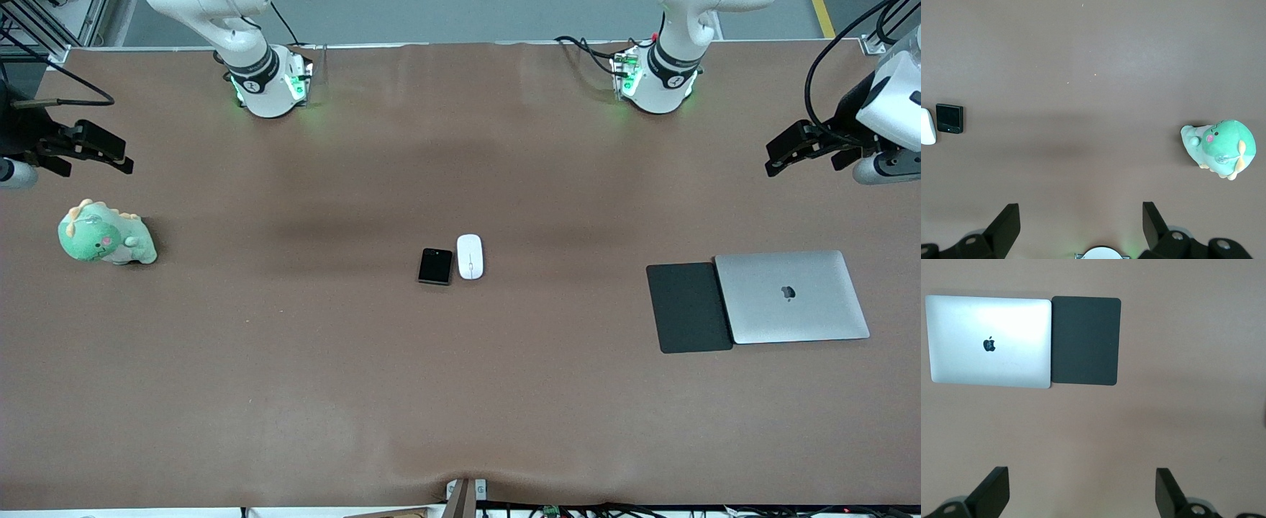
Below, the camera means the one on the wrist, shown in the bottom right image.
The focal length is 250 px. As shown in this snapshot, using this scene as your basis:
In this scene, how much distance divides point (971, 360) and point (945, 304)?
0.14 metres

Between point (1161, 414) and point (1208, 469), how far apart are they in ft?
0.66

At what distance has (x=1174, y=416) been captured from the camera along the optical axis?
627mm

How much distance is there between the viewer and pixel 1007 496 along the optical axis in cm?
15.5

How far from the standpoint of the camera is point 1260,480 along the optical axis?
65.1cm

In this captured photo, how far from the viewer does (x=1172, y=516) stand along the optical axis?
0.12m

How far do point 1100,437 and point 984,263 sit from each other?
502mm

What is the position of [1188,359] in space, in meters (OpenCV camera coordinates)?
(0.230, -0.070, 0.599)

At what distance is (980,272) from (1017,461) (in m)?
0.47

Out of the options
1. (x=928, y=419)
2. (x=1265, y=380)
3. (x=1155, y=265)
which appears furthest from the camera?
(x=928, y=419)

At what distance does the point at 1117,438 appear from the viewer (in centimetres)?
64.5

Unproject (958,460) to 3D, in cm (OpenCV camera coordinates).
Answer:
(-36.4, 19.3, 67.5)

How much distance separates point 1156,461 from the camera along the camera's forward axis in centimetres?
65.2

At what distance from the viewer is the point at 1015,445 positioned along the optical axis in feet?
2.17

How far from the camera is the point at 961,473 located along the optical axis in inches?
26.85

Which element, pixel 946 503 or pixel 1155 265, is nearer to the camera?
pixel 946 503

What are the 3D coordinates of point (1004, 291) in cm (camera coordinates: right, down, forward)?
(-21.1, -22.9, 58.6)

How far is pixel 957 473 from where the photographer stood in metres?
0.68

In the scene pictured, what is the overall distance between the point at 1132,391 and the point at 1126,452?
16.3cm

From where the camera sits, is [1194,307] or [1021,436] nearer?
[1194,307]

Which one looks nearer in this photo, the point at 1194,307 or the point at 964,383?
the point at 1194,307

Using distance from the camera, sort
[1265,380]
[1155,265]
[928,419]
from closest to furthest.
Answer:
[1155,265], [1265,380], [928,419]

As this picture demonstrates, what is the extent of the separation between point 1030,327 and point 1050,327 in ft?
0.16
